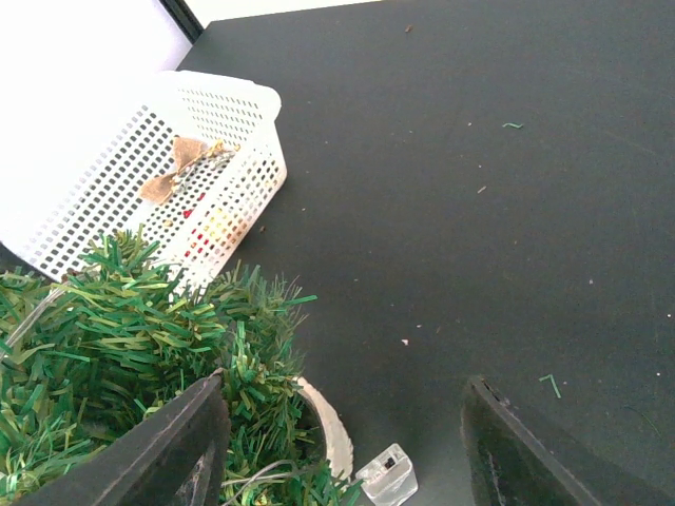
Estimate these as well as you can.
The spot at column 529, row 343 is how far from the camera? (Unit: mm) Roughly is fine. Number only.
316

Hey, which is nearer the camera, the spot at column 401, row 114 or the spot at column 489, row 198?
spot at column 489, row 198

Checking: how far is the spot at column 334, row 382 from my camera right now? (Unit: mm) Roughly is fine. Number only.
363

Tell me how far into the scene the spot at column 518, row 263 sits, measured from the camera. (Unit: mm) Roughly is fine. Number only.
349

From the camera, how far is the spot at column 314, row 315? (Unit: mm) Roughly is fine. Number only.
402

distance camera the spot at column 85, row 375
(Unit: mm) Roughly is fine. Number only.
156

